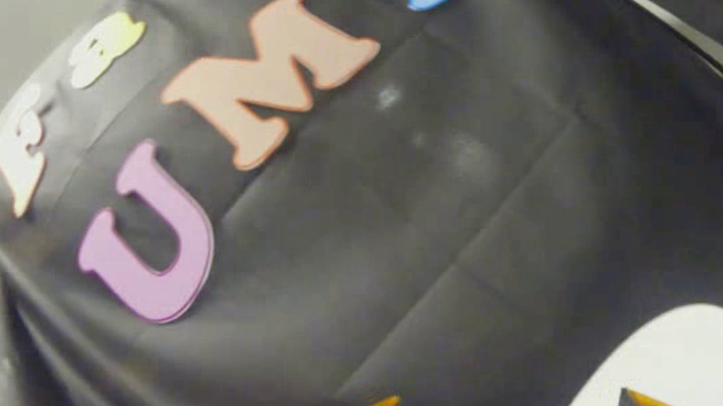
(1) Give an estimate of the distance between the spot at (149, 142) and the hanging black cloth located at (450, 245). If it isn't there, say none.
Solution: around 26.0 inches
